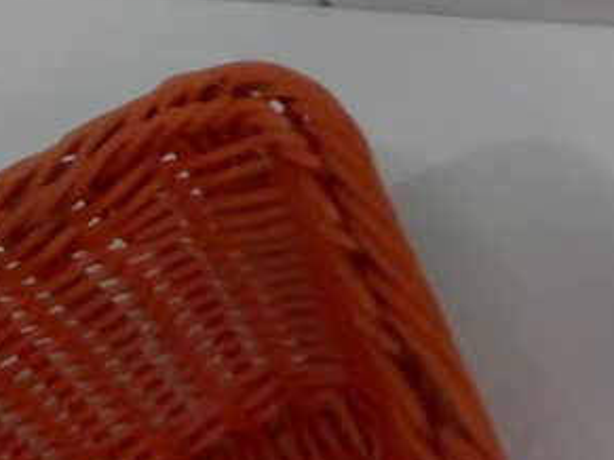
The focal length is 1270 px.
1. Am I right that the point at [256, 448] is closer to the camera than the point at [247, 85], or not?
nope
2. Camera distance of the point at [169, 340]? (Unit: centimetres)
33.0cm
3. How far into the scene is the point at [131, 269], counting from the camera? (Unit: centimetres)
31.1cm
4. Distance of the point at [131, 269] relative to the point at [321, 442]? (Unit: centimetres)
6.9cm
5. From where this photo was taken, how far away is the point at [66, 347]? (Unit: centimetres)
32.7cm
6. What depth does the camera see the point at [321, 442] at? (Unit: centimetres)
33.4cm
7. Estimate how far from the lens the point at [317, 416] is. (Unit: centimetres)
33.6cm
